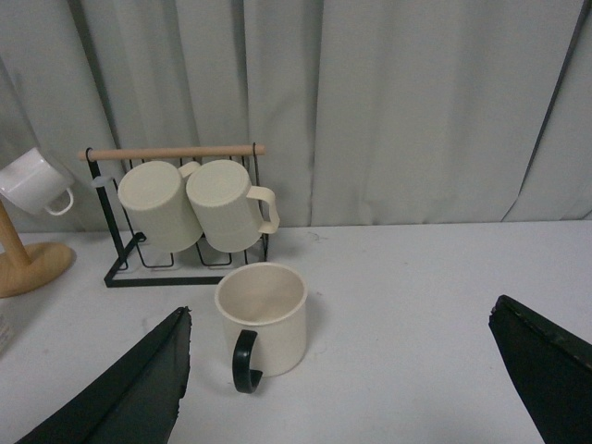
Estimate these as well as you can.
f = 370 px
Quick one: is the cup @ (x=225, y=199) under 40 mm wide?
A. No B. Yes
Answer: A. No
